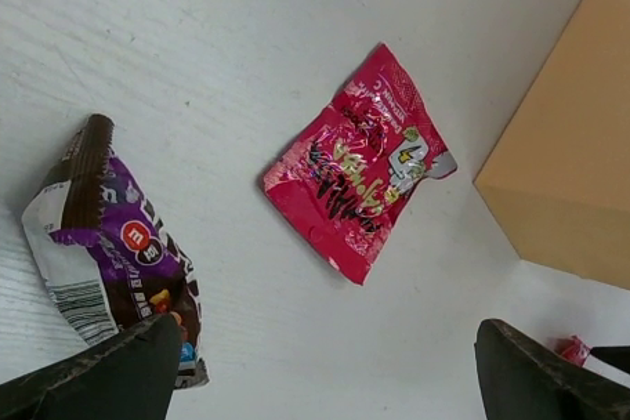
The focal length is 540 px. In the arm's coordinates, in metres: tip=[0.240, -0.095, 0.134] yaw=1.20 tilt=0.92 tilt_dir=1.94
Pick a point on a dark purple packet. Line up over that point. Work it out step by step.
Dark purple packet: at (113, 249)
Going straight down, the gripper lands at: (174, 260)
Gap right in the picture ≈ -0.022 m
Gap up in the picture ≈ 0.009 m
Picture right, in the arm's axes = (cos(yaw), sin(yaw)) = (cos(1.20), sin(1.20)) = (0.362, 0.932)
Picture up, in the arm's axes = (-sin(yaw), cos(yaw)) = (-0.932, 0.362)
Move = gap right × picture right + gap up × picture up = -0.022 × (0.362, 0.932) + 0.009 × (-0.932, 0.362) = (-0.016, -0.017) m
Target = tip + move = (0.240, -0.095) + (-0.016, -0.017) = (0.224, -0.112) m
Distance to move = √((-0.016)² + (-0.017)²) = 0.023 m
Already lined up (within 0.02 m)? 0.023 ≥ 0.02, so no
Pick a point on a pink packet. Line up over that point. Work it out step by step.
Pink packet: at (358, 163)
Going straight down, the gripper lands at: (174, 260)
Gap right in the picture ≈ 0.115 m
Gap up in the picture ≈ 0.025 m
Picture right, in the arm's axes = (cos(yaw), sin(yaw)) = (cos(1.20), sin(1.20)) = (0.362, 0.932)
Picture up, in the arm's axes = (-sin(yaw), cos(yaw)) = (-0.932, 0.362)
Move = gap right × picture right + gap up × picture up = 0.115 × (0.362, 0.932) + 0.025 × (-0.932, 0.362) = (0.018, 0.116) m
Target = tip + move = (0.240, -0.095) + (0.018, 0.116) = (0.258, 0.021) m
Distance to move = √(0.018² + 0.116²) = 0.117 m
Already lined up (within 0.02 m)? 0.117 ≥ 0.02, so no
